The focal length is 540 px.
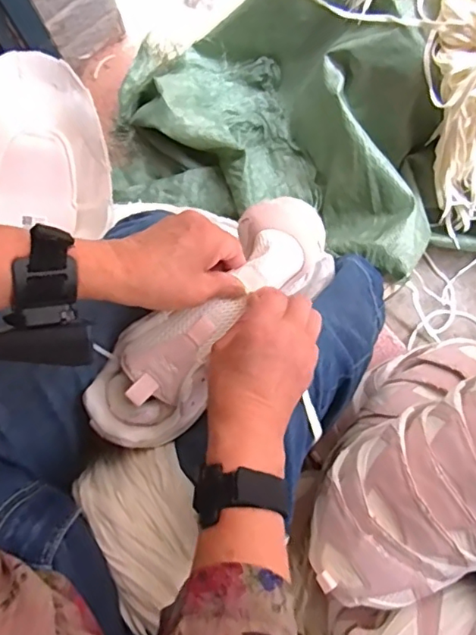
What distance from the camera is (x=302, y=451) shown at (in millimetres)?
459

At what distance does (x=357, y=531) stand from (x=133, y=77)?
0.80m

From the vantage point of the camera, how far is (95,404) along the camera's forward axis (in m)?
0.45

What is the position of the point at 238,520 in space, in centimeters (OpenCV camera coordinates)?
(0.1, 11.9, 32.3)

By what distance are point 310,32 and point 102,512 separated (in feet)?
2.51

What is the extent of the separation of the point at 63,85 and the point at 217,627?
0.51 metres

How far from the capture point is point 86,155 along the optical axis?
0.56 m

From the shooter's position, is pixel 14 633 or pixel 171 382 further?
pixel 171 382

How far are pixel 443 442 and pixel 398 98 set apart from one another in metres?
0.50

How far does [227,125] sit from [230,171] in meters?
0.09

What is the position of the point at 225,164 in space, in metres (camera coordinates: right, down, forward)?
(-0.020, -0.254, 0.871)

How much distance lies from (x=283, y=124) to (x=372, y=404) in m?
0.52

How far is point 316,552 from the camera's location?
504mm

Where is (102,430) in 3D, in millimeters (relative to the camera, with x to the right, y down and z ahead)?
(-109, 91, 444)

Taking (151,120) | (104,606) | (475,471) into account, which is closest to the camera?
(104,606)

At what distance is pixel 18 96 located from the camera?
549mm

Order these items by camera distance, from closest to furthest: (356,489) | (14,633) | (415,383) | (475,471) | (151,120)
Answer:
(14,633) → (475,471) → (356,489) → (415,383) → (151,120)

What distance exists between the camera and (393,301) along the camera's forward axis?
921 millimetres

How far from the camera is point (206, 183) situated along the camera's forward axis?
2.952ft

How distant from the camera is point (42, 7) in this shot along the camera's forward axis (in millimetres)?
822

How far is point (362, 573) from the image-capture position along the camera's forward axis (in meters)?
0.48

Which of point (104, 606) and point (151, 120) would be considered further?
point (151, 120)
